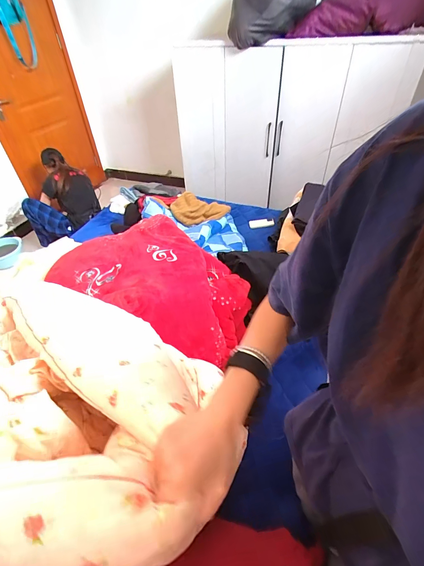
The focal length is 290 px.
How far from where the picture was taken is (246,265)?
116.2 centimetres

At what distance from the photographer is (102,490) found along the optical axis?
273mm

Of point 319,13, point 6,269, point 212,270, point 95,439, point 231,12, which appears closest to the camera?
point 95,439

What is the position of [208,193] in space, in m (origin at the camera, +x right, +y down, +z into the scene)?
(-0.037, -0.826, 2.663)

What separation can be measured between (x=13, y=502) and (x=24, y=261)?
138.1 centimetres

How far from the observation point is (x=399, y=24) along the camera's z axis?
5.534 feet

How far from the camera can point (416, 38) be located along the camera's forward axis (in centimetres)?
156.5

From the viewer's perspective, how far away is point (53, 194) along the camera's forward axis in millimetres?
2333

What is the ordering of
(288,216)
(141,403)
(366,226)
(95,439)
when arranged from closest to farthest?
(366,226)
(141,403)
(95,439)
(288,216)

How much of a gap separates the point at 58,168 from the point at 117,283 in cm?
201.7

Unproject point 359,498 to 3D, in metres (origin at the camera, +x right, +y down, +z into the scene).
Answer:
(0.191, 0.280, 0.373)

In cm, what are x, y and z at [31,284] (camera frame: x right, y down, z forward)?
(-88.1, 0.6, 140.0)

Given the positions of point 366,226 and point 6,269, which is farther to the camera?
point 6,269

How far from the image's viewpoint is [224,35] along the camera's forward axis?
1.990 meters

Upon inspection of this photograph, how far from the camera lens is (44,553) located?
0.252m

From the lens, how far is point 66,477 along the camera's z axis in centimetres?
28.3

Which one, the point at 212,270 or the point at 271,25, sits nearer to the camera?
the point at 212,270

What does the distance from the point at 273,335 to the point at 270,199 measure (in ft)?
7.020

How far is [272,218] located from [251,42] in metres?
1.275

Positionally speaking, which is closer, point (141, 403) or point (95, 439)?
point (141, 403)

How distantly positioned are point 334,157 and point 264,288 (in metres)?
1.243

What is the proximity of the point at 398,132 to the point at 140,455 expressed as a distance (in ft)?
1.444

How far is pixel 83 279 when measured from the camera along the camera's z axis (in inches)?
43.70
